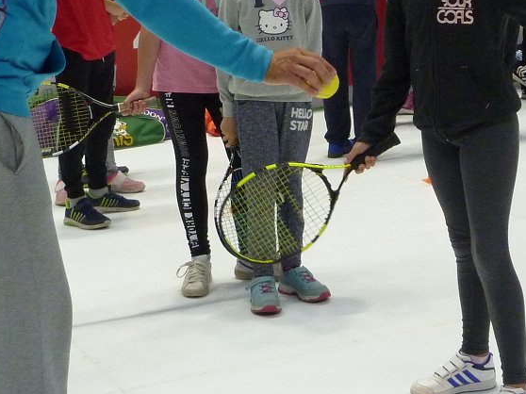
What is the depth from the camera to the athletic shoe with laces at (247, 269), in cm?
469.5
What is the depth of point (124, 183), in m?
6.355
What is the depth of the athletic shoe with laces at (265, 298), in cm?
429.7
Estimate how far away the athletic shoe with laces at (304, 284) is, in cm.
441.4
